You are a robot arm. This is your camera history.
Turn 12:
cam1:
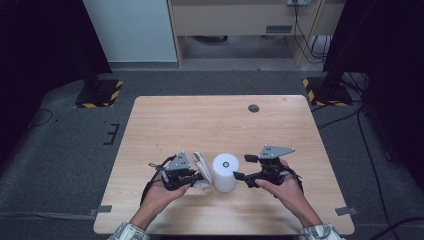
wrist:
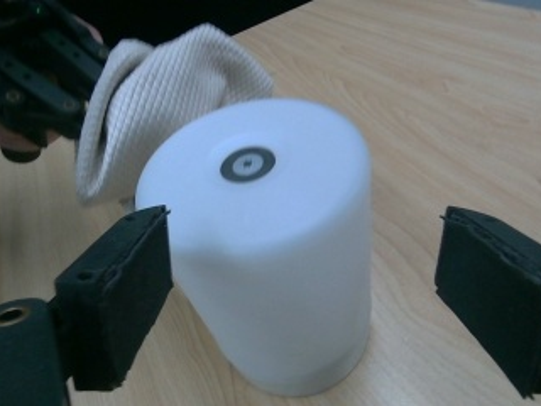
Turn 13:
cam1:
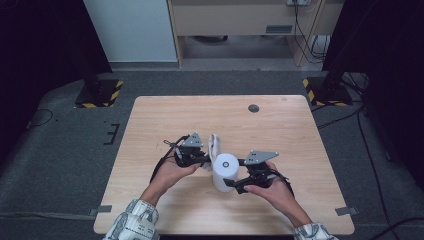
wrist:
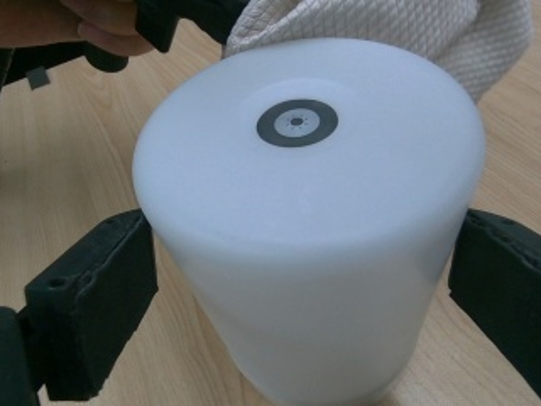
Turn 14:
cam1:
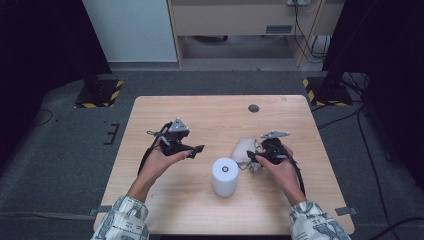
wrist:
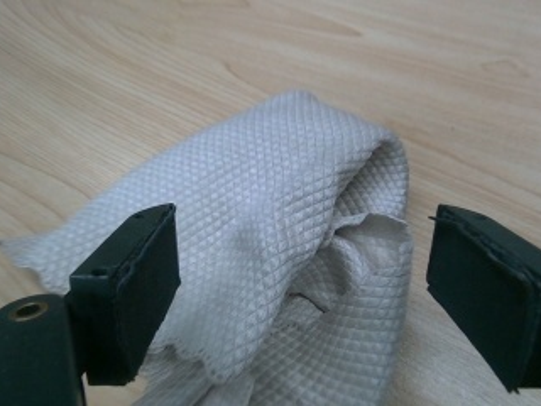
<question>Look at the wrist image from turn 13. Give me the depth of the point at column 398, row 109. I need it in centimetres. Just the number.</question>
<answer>7.3</answer>
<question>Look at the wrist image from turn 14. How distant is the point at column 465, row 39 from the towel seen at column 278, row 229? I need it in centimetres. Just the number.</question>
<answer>16.0</answer>
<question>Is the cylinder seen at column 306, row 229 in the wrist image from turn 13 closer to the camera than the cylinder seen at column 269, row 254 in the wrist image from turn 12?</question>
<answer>Yes</answer>
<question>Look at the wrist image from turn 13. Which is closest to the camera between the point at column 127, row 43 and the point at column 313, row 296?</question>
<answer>point at column 313, row 296</answer>
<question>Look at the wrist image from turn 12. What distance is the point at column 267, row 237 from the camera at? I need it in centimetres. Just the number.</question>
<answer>10.7</answer>
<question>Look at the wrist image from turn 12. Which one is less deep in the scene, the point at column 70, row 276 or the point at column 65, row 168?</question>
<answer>point at column 70, row 276</answer>
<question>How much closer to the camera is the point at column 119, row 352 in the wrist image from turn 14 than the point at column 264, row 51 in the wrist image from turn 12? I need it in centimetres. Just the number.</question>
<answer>40.5</answer>
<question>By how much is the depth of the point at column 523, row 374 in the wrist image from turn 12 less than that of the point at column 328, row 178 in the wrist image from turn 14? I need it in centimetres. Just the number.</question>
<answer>3.2</answer>
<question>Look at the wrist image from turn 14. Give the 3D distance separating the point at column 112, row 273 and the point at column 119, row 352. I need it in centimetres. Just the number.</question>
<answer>1.4</answer>
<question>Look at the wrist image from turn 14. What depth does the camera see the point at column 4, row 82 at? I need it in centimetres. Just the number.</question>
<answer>20.6</answer>
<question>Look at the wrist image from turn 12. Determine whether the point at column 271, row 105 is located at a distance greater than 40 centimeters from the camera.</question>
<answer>No</answer>
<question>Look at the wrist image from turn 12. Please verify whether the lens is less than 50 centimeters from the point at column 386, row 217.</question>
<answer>Yes</answer>
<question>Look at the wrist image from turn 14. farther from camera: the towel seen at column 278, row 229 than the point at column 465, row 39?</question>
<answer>No</answer>
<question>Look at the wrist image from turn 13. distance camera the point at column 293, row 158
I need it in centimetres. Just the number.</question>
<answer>6.8</answer>
